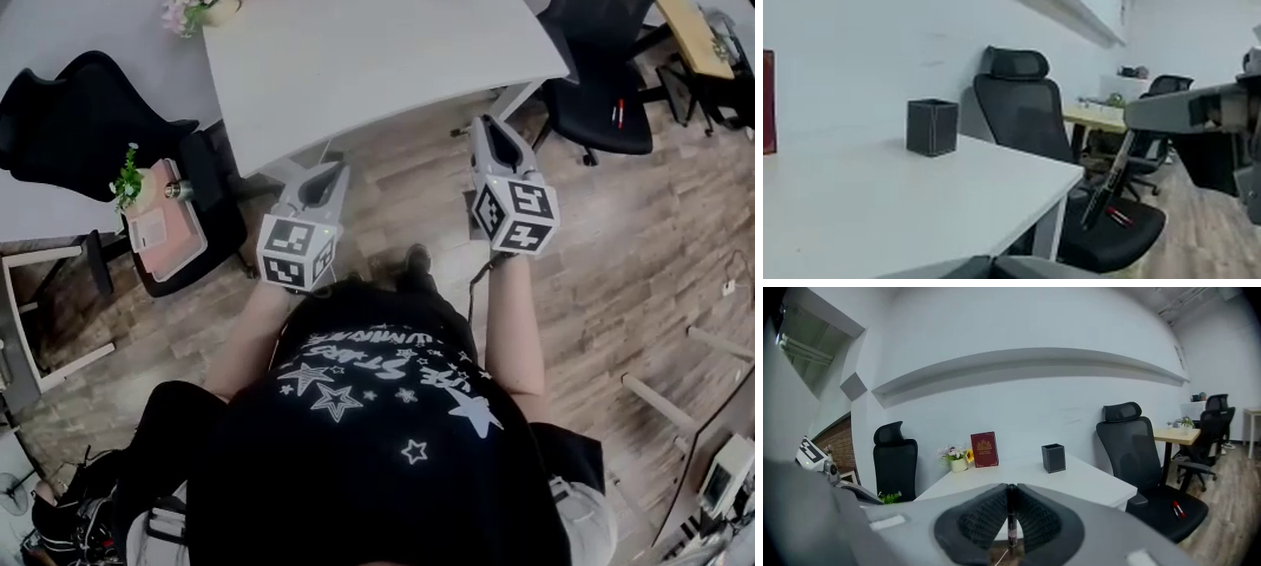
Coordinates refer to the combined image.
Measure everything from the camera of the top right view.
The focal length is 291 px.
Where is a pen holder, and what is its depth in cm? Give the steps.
Location: (932, 127)
Edge pixels: (907, 128), (957, 128)
Size in pixels = 957 - 907 = 50 px
Physical size: about 11.6 cm
Depth = focal length * physical size / size in pixels = 291 * 11.6 / 50 = 67.5 cm
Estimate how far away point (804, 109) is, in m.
0.68
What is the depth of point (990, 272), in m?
0.10
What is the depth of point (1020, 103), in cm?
129.3
